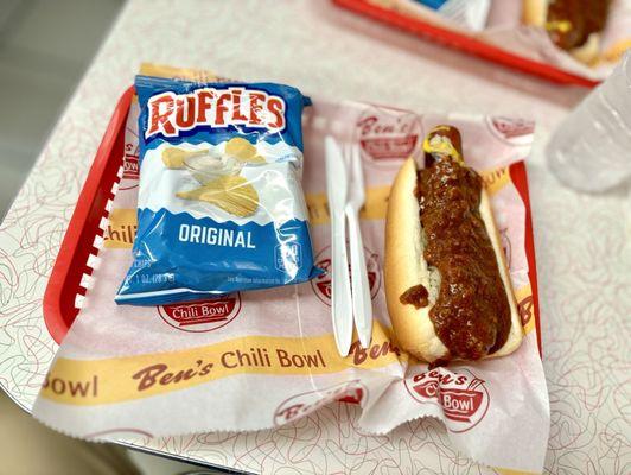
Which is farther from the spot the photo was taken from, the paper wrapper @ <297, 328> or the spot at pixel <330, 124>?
The spot at pixel <330, 124>
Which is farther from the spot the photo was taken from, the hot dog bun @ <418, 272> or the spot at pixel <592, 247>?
The spot at pixel <592, 247>
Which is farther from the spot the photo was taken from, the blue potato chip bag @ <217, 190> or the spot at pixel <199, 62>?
The spot at pixel <199, 62>
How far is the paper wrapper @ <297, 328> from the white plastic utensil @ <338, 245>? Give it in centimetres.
Roughly 7.7 centimeters
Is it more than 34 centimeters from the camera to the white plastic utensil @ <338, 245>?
Yes
